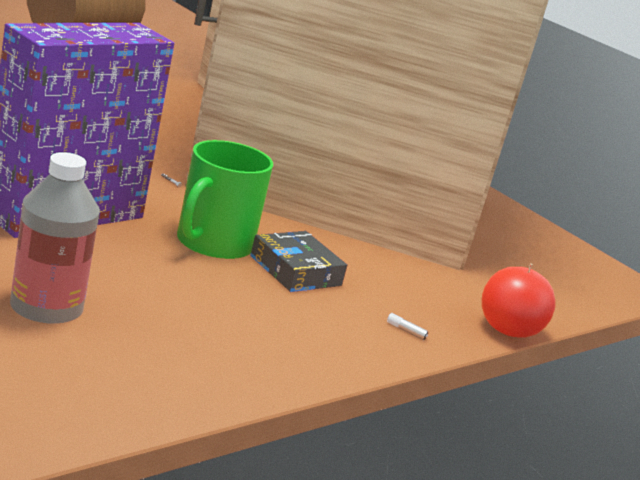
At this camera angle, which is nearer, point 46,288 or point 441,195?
point 46,288

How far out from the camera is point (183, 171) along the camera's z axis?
1.397 metres

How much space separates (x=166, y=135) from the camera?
58.95 inches

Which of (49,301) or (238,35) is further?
(238,35)

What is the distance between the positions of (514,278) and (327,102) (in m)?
0.300

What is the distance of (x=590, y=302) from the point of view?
1.321 metres

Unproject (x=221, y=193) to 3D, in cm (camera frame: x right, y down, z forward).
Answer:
(-10.4, -4.9, 116.8)

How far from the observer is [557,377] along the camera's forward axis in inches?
95.72

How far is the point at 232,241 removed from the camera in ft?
3.920

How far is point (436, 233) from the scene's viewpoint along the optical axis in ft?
4.284

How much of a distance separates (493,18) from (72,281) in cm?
53.7

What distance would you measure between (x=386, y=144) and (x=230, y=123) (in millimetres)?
187

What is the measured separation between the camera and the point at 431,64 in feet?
4.048

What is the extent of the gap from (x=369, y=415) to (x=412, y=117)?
98.1cm

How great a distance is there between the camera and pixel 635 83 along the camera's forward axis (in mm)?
5263

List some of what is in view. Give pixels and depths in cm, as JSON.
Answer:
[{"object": "bottle", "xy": [55, 245], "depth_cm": 96.9}, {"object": "mug", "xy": [224, 199], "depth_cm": 117.1}]

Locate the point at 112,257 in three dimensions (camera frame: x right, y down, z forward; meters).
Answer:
(-0.214, 0.018, 1.145)
